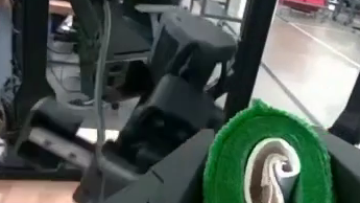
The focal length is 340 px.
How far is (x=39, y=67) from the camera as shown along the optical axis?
21.29 inches

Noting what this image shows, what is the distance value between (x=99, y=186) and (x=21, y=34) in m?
0.337

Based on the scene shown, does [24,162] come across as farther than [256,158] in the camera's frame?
Yes

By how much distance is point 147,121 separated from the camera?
264 mm

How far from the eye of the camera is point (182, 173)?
2.87 inches

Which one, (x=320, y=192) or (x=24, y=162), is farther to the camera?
(x=24, y=162)

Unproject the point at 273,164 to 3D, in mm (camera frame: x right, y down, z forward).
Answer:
(23, 16, 83)

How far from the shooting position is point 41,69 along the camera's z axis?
1.788ft

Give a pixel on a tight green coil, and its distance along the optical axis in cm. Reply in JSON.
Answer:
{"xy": [269, 187], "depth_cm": 8.2}

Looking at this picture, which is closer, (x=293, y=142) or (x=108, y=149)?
(x=293, y=142)

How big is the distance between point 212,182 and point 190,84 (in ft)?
0.698

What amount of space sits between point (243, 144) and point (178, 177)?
0.065 feet

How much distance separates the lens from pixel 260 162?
8.3cm

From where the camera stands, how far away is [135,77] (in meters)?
0.357

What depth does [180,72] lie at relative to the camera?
11.34 inches

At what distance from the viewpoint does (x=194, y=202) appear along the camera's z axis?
0.237ft

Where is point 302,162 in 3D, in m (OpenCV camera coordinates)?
(0.030, 0.015, 0.080)

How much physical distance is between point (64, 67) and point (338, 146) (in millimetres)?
2706
